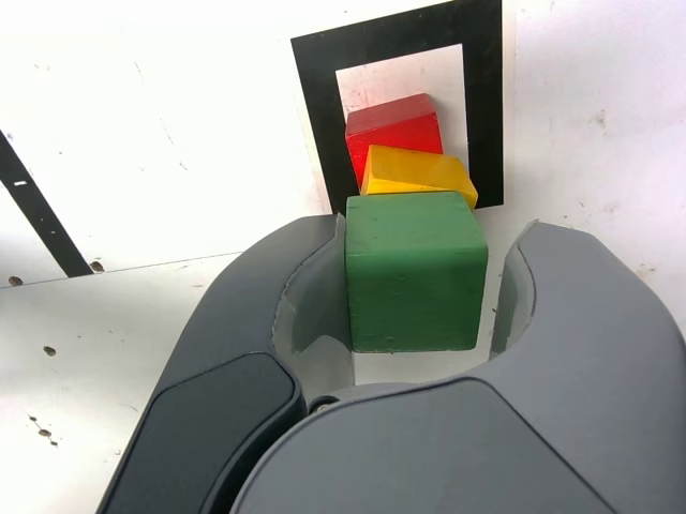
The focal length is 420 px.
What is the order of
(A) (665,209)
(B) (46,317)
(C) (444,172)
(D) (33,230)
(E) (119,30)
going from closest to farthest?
1. (C) (444,172)
2. (E) (119,30)
3. (A) (665,209)
4. (D) (33,230)
5. (B) (46,317)

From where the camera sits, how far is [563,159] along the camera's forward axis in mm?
223

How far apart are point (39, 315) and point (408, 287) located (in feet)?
1.004

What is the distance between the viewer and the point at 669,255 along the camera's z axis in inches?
9.87

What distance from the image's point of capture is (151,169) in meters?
0.239

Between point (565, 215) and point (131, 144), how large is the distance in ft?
0.819

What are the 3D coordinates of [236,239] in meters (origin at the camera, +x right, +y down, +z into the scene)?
(-0.064, -0.011, 0.261)

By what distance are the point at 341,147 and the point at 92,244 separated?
17.4cm

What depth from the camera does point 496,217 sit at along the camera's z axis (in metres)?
0.244

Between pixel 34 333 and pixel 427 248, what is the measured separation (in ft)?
1.083

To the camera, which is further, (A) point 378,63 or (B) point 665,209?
(B) point 665,209

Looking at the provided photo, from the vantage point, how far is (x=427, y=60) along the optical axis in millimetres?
201

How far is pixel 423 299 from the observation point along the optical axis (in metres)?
0.120

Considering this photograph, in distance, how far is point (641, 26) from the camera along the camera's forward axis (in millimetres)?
189

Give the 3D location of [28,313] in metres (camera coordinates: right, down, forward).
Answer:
(-0.229, 0.041, 0.304)

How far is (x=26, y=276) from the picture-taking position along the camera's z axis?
28.5cm

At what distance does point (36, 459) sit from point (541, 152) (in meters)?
0.517

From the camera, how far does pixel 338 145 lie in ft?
0.739

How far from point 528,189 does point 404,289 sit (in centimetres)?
15.2

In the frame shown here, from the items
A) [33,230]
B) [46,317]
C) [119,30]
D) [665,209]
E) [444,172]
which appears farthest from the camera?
[46,317]

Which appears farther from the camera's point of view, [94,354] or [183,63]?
[94,354]

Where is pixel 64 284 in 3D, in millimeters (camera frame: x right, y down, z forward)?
(-191, 19, 287)
